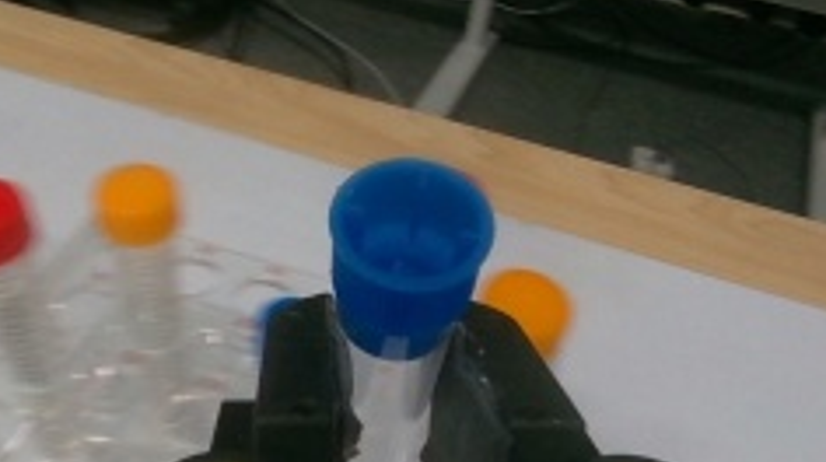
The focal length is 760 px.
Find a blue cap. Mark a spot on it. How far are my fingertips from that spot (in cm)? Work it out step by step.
Where the fingertips would meet: at (370, 365), depth ≈ 11.2 cm
Blue cap: at (411, 211), depth ≈ 7.5 cm
Forward = object depth − fingertip depth = 7.5 − 11.2 = -3.7 cm
Right of the fingertips ≈ 0.1 cm
Down from the fingertips ≈ -1.7 cm
Distance = √(forward² + right² + down²) = √((-3.7)² + 0.1² + (-1.7)²) = 4.1 cm
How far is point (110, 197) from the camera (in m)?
0.183
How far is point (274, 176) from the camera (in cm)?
38.7
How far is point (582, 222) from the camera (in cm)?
40.5
